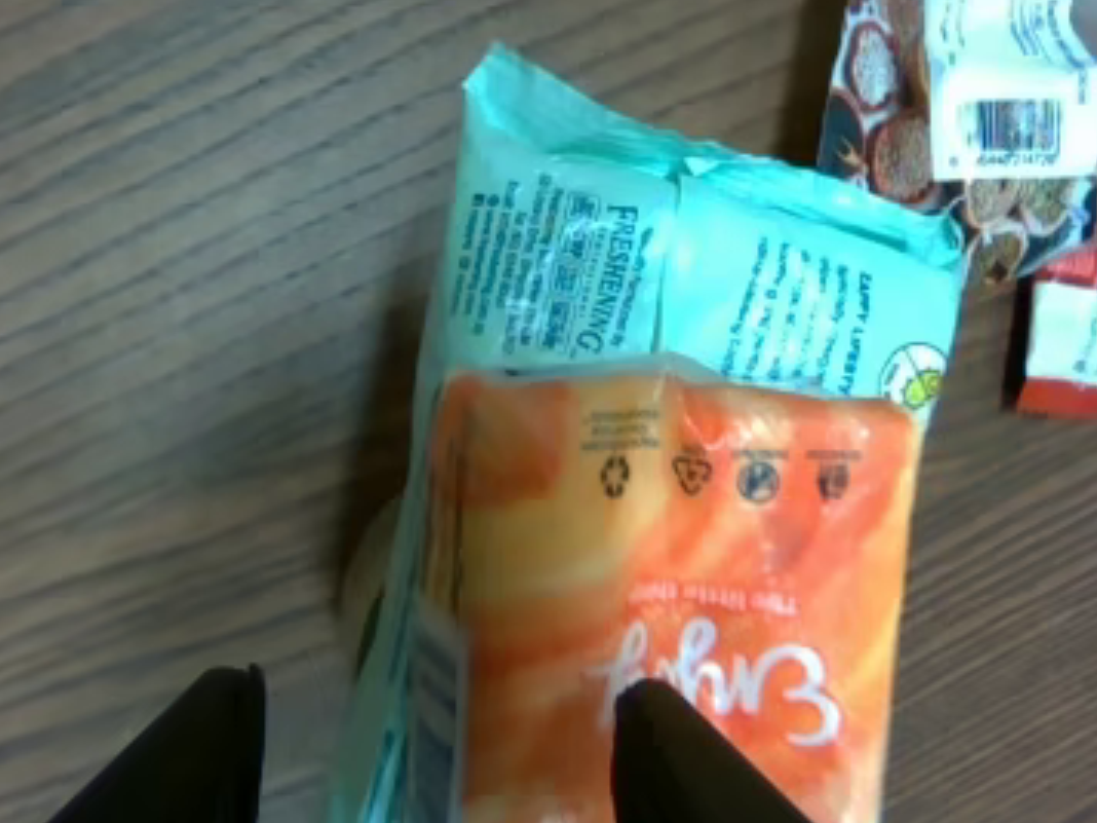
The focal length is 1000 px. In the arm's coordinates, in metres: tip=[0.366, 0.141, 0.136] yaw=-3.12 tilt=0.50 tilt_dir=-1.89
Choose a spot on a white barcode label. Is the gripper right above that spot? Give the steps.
White barcode label: at (1015, 72)
Spot straight below the gripper: (422, 681)
Error right in the picture ≈ 0.148 m
Error up in the picture ≈ 0.106 m
Picture right, in the arm's axes = (cos(yaw), sin(yaw)) = (cos(-3.12), sin(-3.12)) = (-1.000, -0.022)
Picture up, in the arm's axes = (-sin(yaw), cos(yaw)) = (0.022, -1.000)
Move = error right × picture right + error up × picture up = 0.148 × (-1.000, -0.022) + 0.106 × (0.022, -1.000) = (-0.146, -0.109) m
Target = tip + move = (0.366, 0.141) + (-0.146, -0.109) = (0.220, 0.032) m
Distance to move = √((-0.146)² + (-0.109)²) = 0.182 m
Lined up (within 0.02 m)? 0.182 ≥ 0.02, so no
